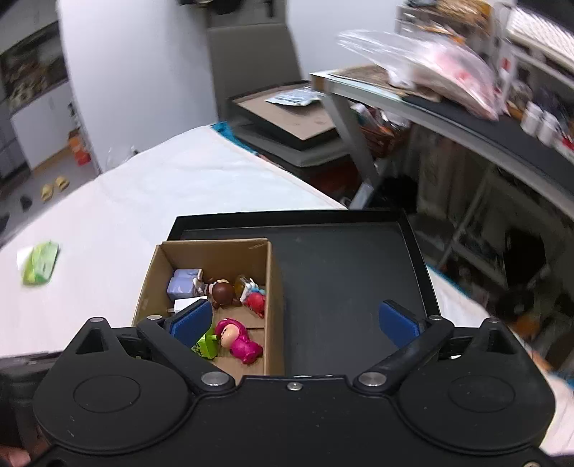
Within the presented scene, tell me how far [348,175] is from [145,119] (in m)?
1.27

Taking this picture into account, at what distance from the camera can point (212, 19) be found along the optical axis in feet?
3.72

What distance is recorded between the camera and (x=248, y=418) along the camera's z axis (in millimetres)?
44

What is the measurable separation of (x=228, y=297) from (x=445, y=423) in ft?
1.04

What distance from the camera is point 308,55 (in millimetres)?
884

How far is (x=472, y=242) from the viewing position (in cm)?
62.5

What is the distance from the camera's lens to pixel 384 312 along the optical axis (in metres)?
0.12

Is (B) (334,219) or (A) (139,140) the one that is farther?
(A) (139,140)

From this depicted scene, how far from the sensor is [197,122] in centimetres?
157.3

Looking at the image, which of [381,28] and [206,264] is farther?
[381,28]

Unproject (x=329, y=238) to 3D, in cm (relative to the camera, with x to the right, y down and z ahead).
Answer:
(5.5, 0.2, 42.7)

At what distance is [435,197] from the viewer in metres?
0.63

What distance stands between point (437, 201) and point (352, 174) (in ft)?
1.05

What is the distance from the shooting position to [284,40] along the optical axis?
0.84 metres

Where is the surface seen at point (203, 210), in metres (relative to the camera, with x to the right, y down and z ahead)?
(-0.173, -0.049, 0.486)

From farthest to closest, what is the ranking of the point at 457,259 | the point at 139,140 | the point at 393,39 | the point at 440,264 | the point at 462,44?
1. the point at 139,140
2. the point at 457,259
3. the point at 440,264
4. the point at 462,44
5. the point at 393,39

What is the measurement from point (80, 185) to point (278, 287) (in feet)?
6.04

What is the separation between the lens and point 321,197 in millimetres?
496

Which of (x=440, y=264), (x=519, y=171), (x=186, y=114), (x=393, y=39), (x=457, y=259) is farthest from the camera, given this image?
(x=186, y=114)

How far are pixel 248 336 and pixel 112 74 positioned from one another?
1.57m

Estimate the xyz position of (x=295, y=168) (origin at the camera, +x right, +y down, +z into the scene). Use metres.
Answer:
(0.000, -0.165, 0.634)

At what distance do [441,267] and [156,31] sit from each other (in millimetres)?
1791

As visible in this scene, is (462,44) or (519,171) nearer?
(519,171)
